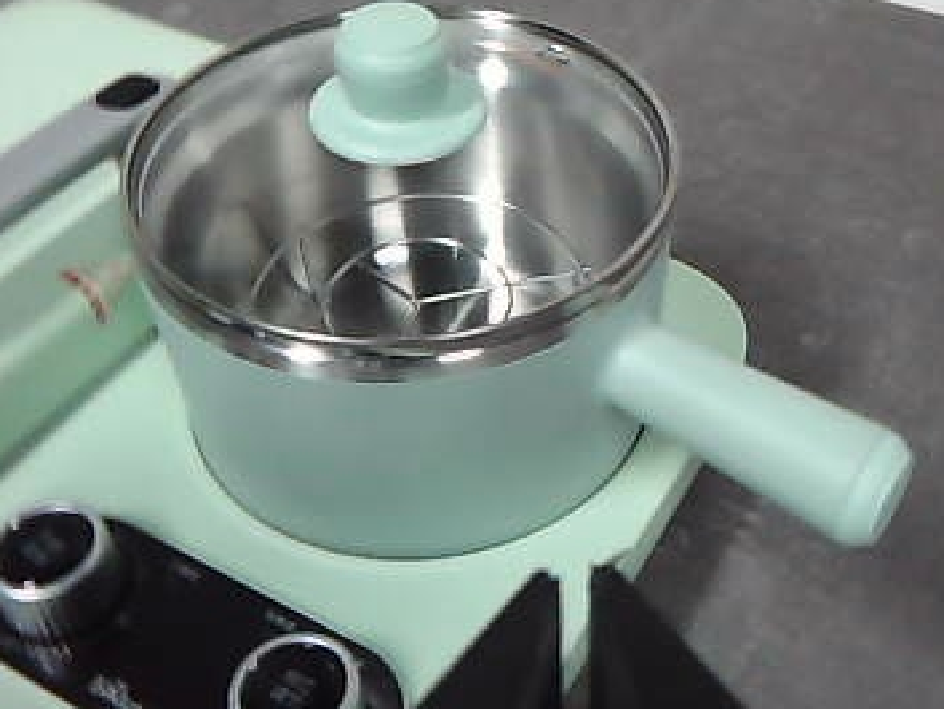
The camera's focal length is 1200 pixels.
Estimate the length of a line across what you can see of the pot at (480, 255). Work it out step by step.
Actual size ≈ 15.2 cm
Edge pixels: (362, 9), (379, 555)
Size in the image = √((379 − 362)² + (555 − 9)²) = 546 px
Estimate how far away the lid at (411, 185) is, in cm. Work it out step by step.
Actual size ≈ 15.1 cm
Edge pixels: (135, 237), (669, 138)
Size in the image = √((669 − 135)² + (237 − 138)²) = 543 px
Depth = focal length × actual size / size in the image = 1200 × 15.1 / 543 = 33.4 cm
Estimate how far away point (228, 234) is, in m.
0.36
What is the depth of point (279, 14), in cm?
66.8
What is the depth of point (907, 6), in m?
0.68
